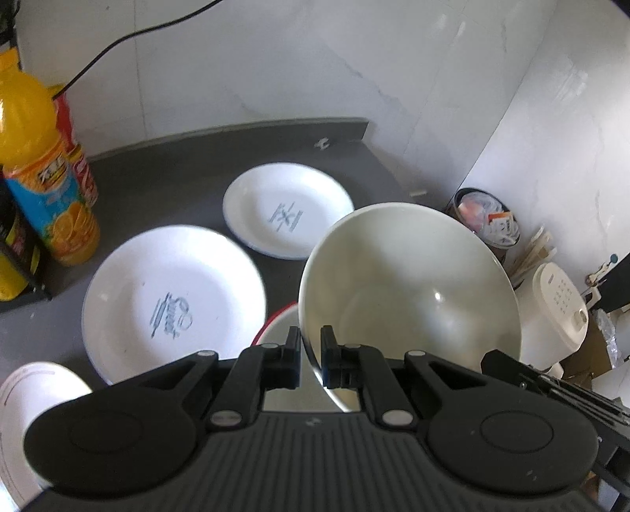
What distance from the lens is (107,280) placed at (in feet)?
0.892

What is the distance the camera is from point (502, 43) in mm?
456

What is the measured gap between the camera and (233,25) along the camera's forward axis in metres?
0.298

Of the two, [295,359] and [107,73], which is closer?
[295,359]

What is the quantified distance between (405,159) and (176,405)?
0.779 metres

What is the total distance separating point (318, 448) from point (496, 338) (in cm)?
17.7

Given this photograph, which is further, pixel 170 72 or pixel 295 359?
pixel 170 72

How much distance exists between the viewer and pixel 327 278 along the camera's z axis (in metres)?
0.178

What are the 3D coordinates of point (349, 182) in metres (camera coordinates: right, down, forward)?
(0.060, -0.137, 0.485)

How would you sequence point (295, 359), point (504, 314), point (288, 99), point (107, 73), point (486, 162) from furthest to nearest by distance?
point (486, 162) → point (288, 99) → point (107, 73) → point (504, 314) → point (295, 359)

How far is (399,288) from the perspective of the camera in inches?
8.43

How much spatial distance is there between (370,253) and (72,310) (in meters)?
0.349

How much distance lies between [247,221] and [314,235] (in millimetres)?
90

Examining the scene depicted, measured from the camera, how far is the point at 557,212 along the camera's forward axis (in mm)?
648

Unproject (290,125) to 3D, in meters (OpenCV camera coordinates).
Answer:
(-0.041, -0.242, 0.477)

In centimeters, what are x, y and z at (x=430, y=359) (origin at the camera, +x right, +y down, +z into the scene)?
(3.9, 3.2, 8.9)

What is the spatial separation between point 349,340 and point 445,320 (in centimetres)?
7.8

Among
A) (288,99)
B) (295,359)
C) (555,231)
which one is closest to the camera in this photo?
(295,359)

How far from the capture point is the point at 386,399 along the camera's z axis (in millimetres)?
67

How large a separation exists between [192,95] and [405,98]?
0.430 m

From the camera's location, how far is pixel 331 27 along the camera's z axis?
13.88 inches

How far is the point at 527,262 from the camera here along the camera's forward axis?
68.0 centimetres

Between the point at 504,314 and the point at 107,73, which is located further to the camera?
the point at 107,73
